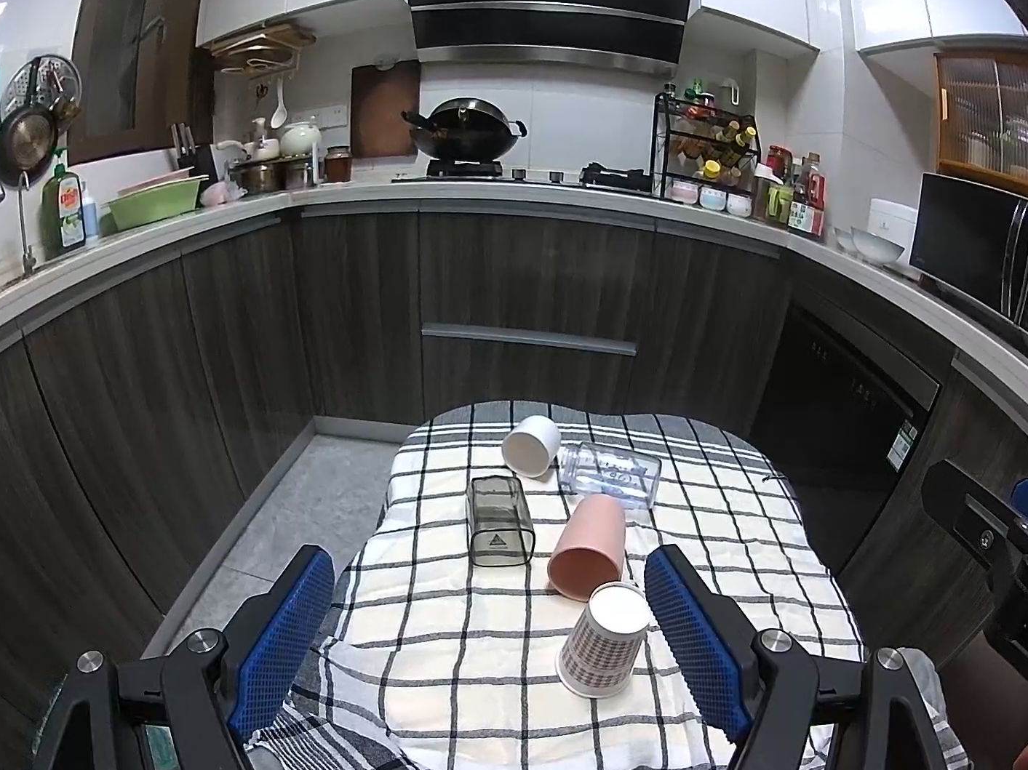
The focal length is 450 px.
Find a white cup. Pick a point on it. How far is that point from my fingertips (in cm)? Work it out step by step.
Where the fingertips would meet: pixel (488, 545), depth ≈ 13.1 cm
White cup: pixel (532, 446), depth ≈ 57.3 cm
Forward = object depth − fingertip depth = 57.3 − 13.1 = 44.2 cm
Right of the fingertips ≈ 5.5 cm
Down from the fingertips ≈ -1.2 cm
Total distance = √(forward² + right² + down²) = √(44.2² + 5.5² + (-1.2)²) = 44.6 cm
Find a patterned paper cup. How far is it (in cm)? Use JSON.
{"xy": [596, 656], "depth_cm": 31.3}
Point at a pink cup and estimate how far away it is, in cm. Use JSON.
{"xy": [588, 552], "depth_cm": 40.9}
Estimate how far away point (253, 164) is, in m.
1.283
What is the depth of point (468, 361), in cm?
125.1
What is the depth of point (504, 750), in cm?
29.1
